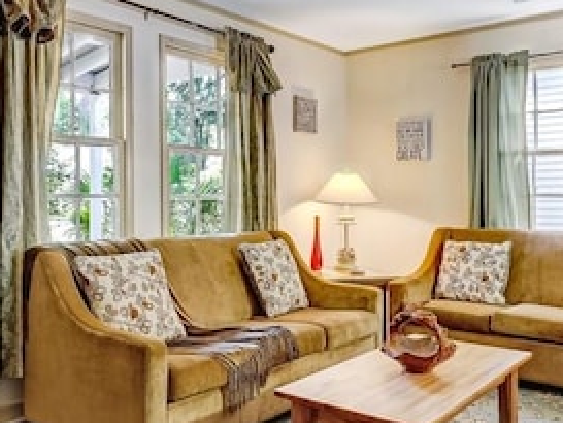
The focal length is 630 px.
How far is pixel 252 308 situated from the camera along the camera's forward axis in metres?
3.76

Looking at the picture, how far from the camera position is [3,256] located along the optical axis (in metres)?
2.89

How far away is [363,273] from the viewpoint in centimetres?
480

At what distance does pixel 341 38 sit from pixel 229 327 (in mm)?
2859

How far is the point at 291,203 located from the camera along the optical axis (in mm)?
5007

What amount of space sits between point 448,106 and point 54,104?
313cm

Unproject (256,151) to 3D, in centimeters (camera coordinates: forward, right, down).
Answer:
(448, -19, -43)

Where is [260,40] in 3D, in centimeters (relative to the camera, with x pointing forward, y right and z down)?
(456, -16, -124)

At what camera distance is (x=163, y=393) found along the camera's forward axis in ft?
8.05

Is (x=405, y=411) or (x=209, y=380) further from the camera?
(x=209, y=380)

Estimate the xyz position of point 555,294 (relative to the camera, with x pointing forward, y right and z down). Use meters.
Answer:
(4.17, 1.74, 0.53)

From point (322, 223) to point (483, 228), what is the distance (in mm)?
1298

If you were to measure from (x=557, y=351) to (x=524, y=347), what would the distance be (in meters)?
0.18

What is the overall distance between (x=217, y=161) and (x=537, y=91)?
2.38 m

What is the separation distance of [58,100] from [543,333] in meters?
3.00

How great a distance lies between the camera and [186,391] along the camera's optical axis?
2532 millimetres

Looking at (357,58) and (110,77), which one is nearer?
(110,77)

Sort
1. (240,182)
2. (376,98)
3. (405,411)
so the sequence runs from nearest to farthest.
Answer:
(405,411), (240,182), (376,98)

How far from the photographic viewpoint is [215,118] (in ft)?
14.3

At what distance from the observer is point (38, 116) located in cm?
304

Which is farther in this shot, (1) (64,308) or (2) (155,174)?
(2) (155,174)

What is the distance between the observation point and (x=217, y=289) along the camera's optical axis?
360 cm

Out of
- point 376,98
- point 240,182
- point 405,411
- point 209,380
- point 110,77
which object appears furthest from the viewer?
point 376,98
